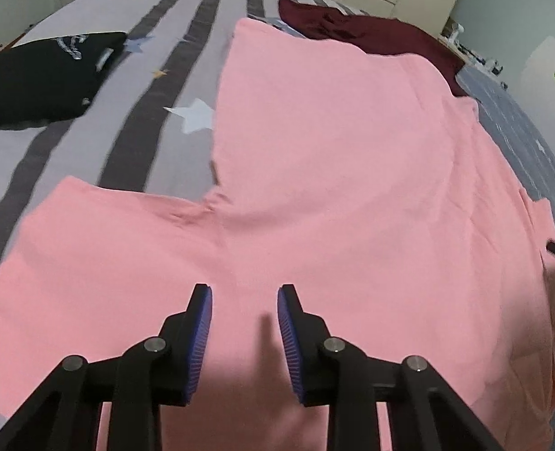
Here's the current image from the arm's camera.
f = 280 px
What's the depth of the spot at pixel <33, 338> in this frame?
About 0.111m.
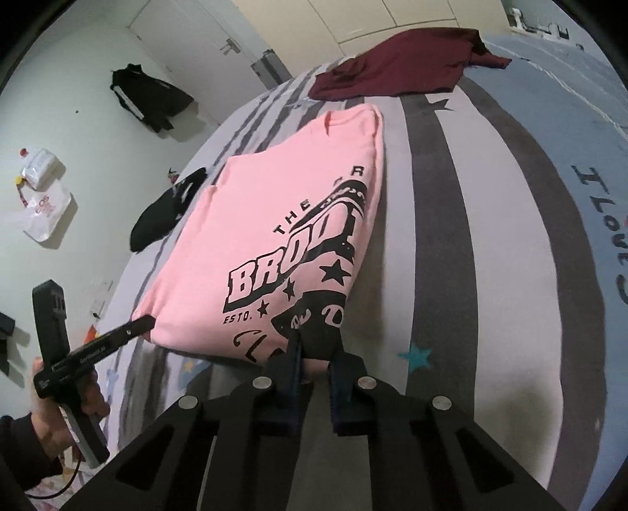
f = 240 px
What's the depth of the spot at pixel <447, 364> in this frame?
About 0.113m.
